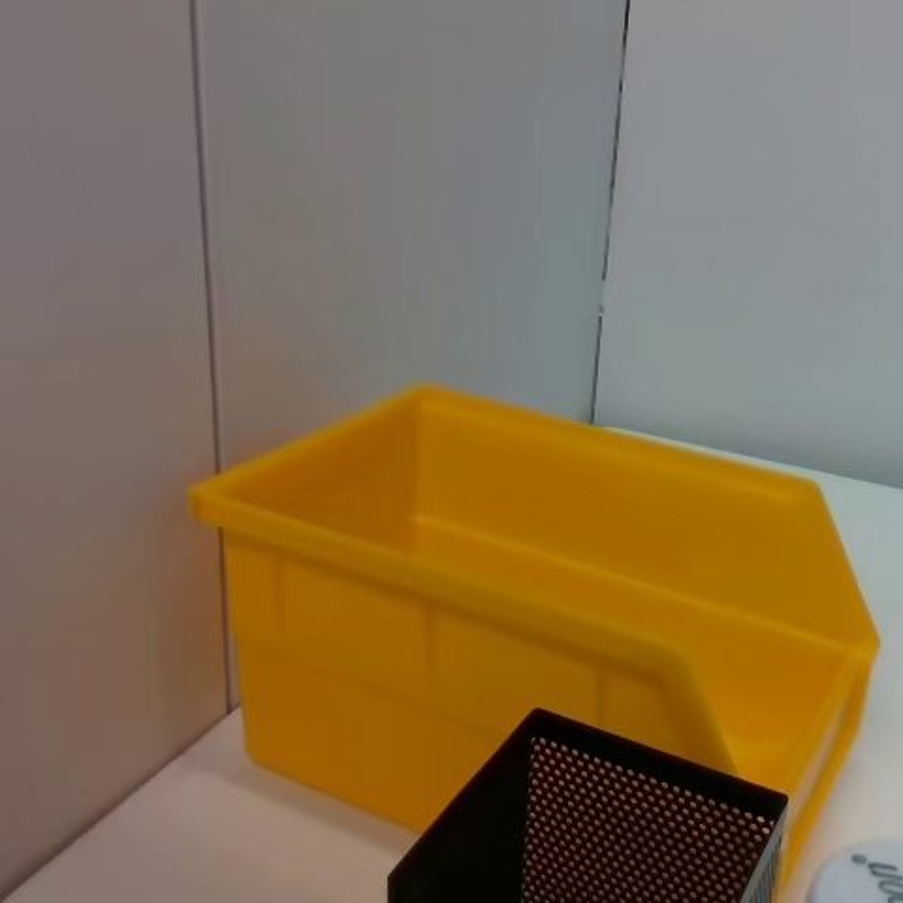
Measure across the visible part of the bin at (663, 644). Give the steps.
Actual size ≈ 24.2 cm
Edges: (224, 557), (859, 717)
Size in pixels = √((859 - 224)² + (717 - 557)²) = 655 px
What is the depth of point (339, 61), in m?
0.446
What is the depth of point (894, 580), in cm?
62.2
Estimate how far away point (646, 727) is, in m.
0.337
